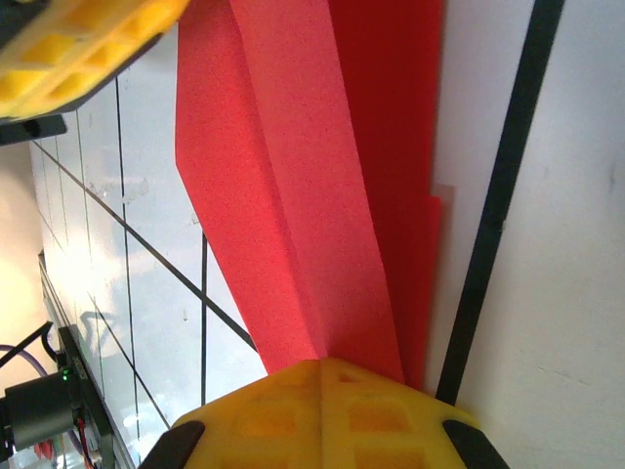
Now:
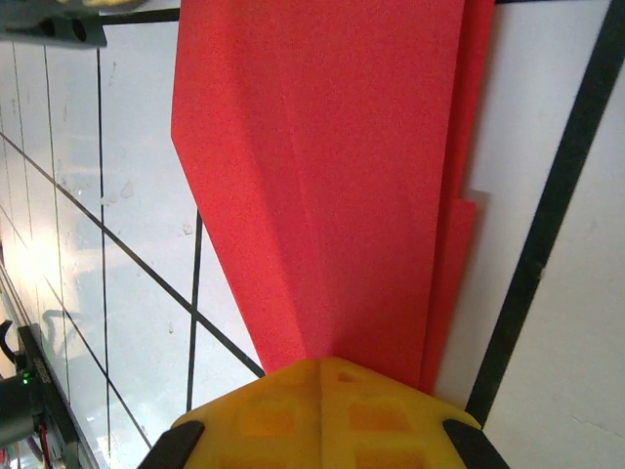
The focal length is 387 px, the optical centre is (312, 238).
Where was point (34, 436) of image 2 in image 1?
[74, 429]
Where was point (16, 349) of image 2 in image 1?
[57, 348]
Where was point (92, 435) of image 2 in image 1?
[124, 427]
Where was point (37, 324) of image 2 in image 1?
[75, 325]
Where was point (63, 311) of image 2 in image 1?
[97, 311]
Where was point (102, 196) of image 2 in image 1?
[123, 195]
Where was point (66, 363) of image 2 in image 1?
[100, 361]
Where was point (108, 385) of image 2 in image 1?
[135, 377]
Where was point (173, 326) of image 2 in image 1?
[187, 314]
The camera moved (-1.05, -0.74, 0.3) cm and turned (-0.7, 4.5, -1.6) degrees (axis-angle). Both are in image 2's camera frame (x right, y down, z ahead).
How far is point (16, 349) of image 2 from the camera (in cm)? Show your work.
Match in image 1: (57, 348)
Lens distortion: small
Without the rotation = (57, 348) rotated by (0.7, -4.5, 1.6) degrees = (9, 341)
Disparity in y = 341 - 349 = -8 px, too small to triangulate
Depth by eye ≈ 46.6 cm
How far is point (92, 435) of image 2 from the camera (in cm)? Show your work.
Match in image 1: (124, 427)
Lens distortion: small
Without the rotation = (124, 427) rotated by (0.7, -4.5, 1.6) degrees = (81, 423)
Disparity in y = 423 - 435 = -12 px
Pixels from centre = 423 - 238 = 185 px
Depth = (focal length × move down - pixels from centre × move ahead) / disparity = (387 × (-0.74) - 185 × 0.3) / (-12) = (-286.38 - 55.5) / (-12) = -341.88 / (-12) = 28.5 cm
